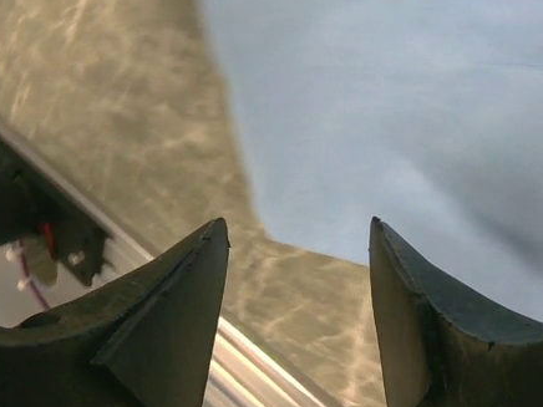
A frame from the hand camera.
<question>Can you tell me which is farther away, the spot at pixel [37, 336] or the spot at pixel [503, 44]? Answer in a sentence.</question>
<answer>From the camera's viewpoint, the farther of the spot at pixel [37, 336] and the spot at pixel [503, 44] is the spot at pixel [503, 44].</answer>
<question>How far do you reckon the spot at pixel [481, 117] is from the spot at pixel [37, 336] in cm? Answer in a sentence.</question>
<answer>The 3D distance between the spot at pixel [481, 117] and the spot at pixel [37, 336] comes to 16.1 cm.</answer>
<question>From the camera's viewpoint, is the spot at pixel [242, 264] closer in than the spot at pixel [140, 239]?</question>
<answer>Yep</answer>
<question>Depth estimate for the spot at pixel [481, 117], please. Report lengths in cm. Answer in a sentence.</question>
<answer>The spot at pixel [481, 117] appears at a camera distance of 17.5 cm.</answer>
